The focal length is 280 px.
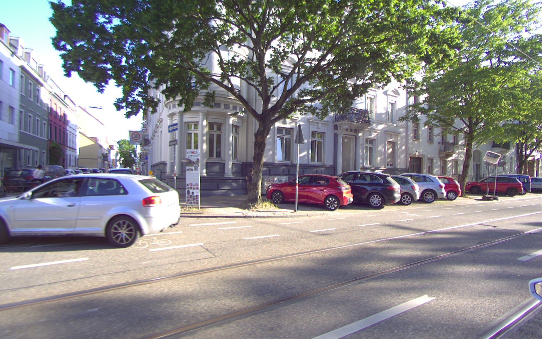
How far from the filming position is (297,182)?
1244 centimetres

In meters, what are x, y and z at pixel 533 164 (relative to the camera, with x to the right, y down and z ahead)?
(42.72, -1.05, 45.58)

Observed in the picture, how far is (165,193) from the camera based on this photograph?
230 inches

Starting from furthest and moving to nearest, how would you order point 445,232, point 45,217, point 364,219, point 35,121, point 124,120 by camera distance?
point 35,121
point 124,120
point 364,219
point 445,232
point 45,217

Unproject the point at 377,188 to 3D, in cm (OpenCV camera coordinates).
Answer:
(494, 75, 1313)

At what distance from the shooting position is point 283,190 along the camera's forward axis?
12.7 meters

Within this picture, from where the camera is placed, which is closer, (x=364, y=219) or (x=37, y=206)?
(x=37, y=206)

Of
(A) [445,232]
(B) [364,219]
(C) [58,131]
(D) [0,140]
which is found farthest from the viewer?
(C) [58,131]

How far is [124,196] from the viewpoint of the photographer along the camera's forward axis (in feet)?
18.1

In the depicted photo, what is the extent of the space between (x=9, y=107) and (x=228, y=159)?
24.0m

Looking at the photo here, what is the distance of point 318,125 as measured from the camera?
1951cm

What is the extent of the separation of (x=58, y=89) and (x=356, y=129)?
44.0m

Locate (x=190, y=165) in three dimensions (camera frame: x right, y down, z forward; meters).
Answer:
(-3.06, -0.23, 10.36)

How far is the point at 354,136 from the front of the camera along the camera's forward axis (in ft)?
70.1

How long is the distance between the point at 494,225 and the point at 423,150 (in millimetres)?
20909

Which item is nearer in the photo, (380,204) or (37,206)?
(37,206)

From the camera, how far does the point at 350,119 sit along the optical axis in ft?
64.8

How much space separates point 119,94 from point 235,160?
720cm

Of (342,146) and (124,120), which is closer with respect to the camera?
(124,120)

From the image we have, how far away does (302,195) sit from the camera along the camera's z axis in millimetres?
12377

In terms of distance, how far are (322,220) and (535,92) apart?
1615 centimetres

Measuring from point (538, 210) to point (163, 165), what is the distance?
20.2 meters

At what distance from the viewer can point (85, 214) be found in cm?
543
